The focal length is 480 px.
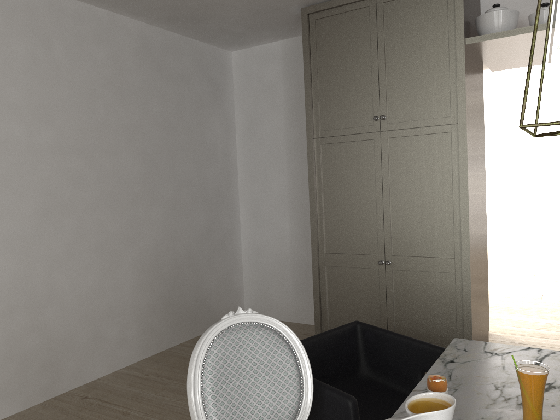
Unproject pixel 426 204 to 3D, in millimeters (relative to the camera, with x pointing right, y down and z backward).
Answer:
(896, -32, -2970)

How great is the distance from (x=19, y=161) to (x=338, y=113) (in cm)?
195

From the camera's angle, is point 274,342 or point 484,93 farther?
point 484,93

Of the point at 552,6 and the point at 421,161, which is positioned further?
the point at 421,161

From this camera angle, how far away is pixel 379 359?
1956 millimetres

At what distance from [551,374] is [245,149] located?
127 inches

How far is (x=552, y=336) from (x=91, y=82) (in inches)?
142

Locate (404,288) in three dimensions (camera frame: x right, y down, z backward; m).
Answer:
(0.79, 0.50, -3.08)

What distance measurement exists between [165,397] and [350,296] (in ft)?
4.36

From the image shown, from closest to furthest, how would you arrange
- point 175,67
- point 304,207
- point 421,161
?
point 421,161
point 175,67
point 304,207

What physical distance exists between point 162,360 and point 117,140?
154 centimetres

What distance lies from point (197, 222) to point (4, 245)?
1524 mm

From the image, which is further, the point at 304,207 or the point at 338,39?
the point at 304,207

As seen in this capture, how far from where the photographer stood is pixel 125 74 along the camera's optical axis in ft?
10.8

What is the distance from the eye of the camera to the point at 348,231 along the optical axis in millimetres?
3257

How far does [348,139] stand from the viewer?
3.20 m

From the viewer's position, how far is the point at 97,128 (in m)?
3.10

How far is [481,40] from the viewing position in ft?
9.00

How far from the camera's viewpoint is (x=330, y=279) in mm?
3358

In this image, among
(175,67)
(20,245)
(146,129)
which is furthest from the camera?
(175,67)

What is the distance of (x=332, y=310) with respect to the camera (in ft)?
11.0

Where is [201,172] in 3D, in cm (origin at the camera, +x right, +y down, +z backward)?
(-64, -30, -394)

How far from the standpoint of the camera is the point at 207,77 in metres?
4.02
